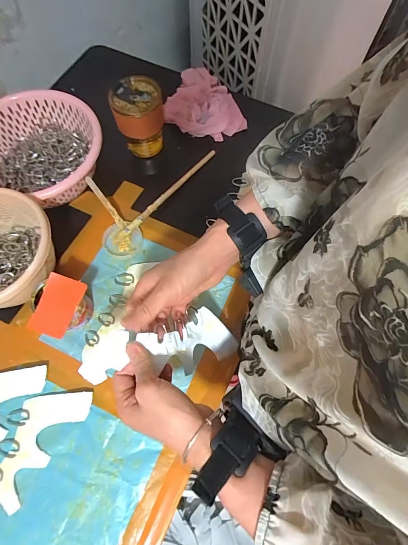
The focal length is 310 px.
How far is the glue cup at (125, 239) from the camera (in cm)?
52.9
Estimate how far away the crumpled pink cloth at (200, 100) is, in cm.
61.9
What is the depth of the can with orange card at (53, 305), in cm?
45.5
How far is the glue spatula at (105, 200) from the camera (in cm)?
52.4
